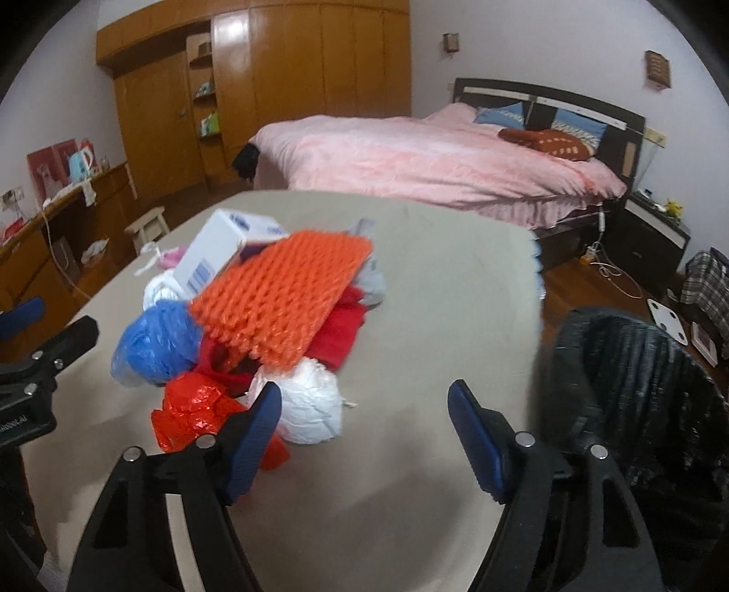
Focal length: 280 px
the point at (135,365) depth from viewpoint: 155 mm
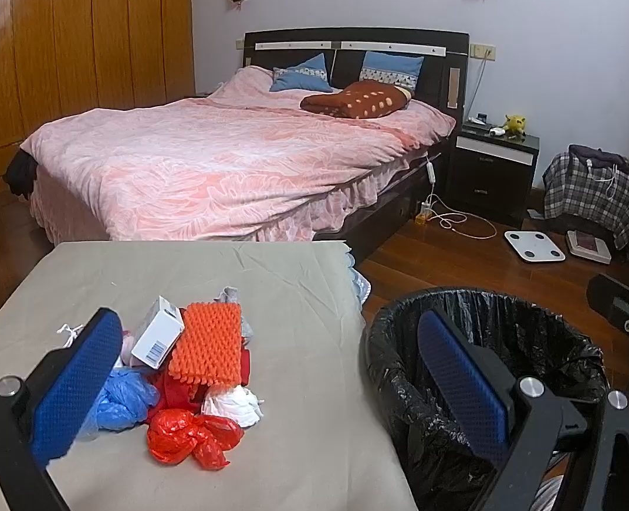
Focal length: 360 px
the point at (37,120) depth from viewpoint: 2238 mm
